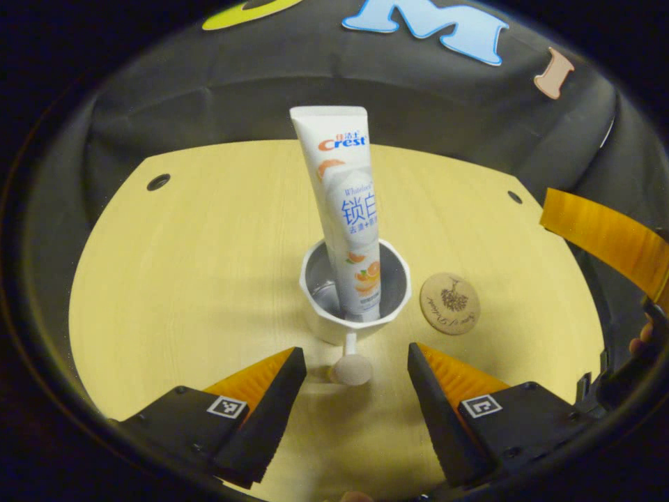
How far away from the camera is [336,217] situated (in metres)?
0.109

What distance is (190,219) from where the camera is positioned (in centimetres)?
31.1

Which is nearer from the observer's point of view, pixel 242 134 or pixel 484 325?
pixel 484 325

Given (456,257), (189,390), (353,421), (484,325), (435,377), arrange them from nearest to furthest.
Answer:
(189,390)
(435,377)
(353,421)
(484,325)
(456,257)

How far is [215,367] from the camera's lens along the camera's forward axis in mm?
192

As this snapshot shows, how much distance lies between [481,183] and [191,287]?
0.663 metres

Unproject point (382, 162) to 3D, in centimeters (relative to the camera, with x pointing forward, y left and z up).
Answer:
(45.1, -10.3, 22.3)

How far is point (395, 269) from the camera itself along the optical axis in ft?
0.579

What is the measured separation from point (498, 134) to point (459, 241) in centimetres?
42.3

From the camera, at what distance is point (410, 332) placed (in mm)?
241

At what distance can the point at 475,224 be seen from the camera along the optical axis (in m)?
0.368

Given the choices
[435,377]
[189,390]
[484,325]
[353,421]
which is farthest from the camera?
[484,325]

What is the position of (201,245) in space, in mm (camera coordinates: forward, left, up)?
(284, 195, 10)

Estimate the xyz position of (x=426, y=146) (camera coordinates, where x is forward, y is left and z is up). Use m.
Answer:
(0.501, -0.240, 0.324)

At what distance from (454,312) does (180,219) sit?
0.449m

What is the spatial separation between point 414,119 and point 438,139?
9.7cm

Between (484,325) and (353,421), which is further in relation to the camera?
(484,325)

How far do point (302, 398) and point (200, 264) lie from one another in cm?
22.9

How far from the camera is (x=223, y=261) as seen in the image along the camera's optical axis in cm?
27.4

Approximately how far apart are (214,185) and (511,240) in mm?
604

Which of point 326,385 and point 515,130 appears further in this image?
point 515,130

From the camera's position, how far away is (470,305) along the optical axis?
26.5cm

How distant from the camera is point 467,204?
1.317 feet
